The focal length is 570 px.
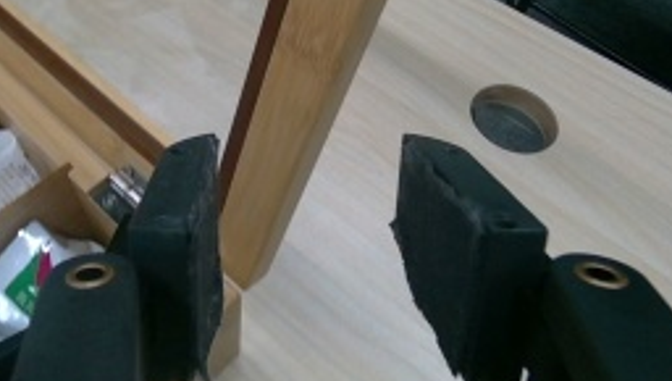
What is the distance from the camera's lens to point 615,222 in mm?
318

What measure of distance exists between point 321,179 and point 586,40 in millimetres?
1196

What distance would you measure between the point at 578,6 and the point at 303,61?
1411 millimetres

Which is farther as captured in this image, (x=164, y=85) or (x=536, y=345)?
(x=164, y=85)

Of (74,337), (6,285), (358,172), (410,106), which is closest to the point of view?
(74,337)

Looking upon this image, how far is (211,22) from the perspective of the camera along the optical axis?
350 mm

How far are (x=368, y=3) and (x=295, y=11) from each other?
18mm

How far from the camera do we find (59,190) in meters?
0.201

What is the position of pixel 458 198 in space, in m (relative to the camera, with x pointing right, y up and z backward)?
(0.016, -0.001, -0.082)

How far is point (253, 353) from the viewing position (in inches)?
9.97

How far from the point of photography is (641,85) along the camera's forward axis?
0.373 m

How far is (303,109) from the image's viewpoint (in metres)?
0.141

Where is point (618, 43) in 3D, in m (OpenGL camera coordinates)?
(0.615, 0.327, -1.322)

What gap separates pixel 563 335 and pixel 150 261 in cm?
4.8

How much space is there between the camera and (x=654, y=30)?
53.59 inches

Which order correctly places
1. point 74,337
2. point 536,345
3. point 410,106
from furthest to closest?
point 410,106
point 536,345
point 74,337

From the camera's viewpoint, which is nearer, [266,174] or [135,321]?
[135,321]

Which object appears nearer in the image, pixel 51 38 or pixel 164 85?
pixel 51 38

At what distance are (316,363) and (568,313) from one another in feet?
0.657

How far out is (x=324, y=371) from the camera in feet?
0.836

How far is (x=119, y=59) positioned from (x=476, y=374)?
29.9 centimetres

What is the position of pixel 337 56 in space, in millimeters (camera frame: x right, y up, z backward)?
(0, 31, -129)

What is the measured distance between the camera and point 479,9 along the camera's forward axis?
38.9 cm
